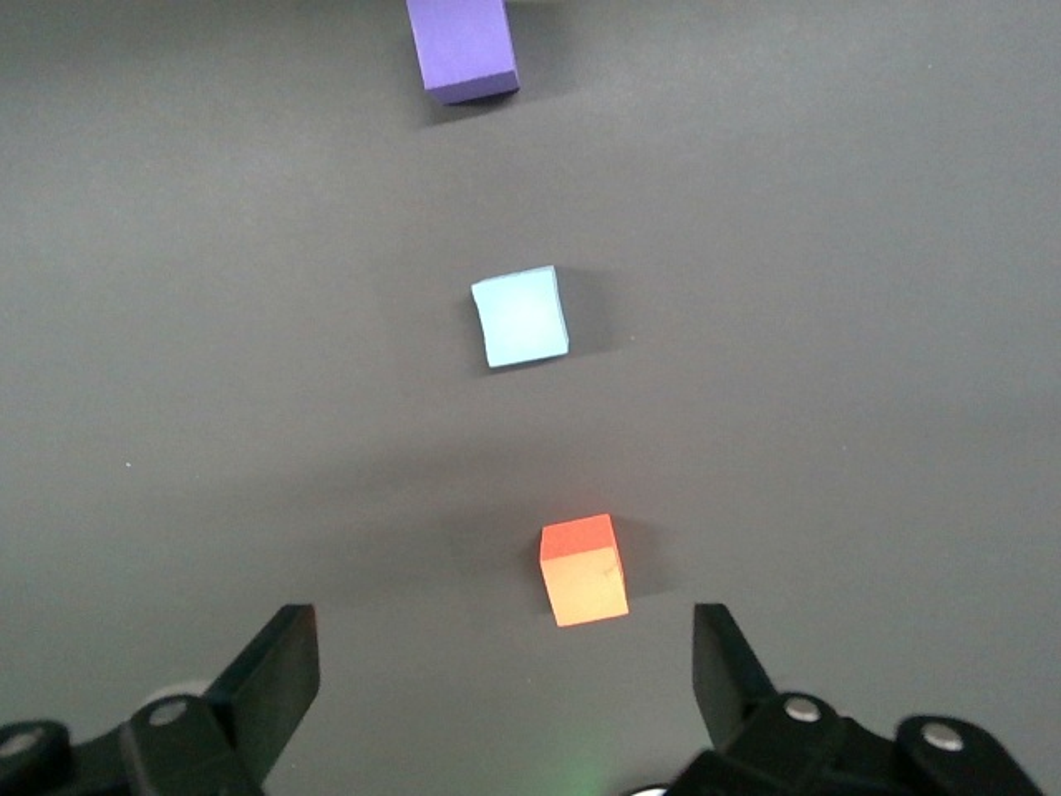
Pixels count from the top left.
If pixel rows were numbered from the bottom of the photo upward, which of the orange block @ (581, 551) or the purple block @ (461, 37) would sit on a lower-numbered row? The orange block
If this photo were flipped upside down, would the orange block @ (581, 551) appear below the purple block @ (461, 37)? No
